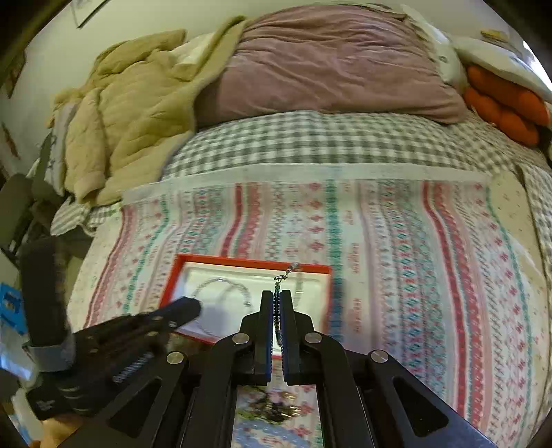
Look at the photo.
Between the checked bedsheet at pixel x=311, y=138 and the point at x=431, y=375, the nearer to the camera turns out to be the point at x=431, y=375.
In this image, the depth of the mauve pillow at pixel x=328, y=65 is roughly 395 mm.
The distance between the lens and the point at x=157, y=110 is 422 mm.
The tan quilt at pixel x=131, y=114 is at a depth of 480 mm.
The depth at the point at x=216, y=215 is 356 mm.
The depth of the point at x=278, y=391 is 183 mm.
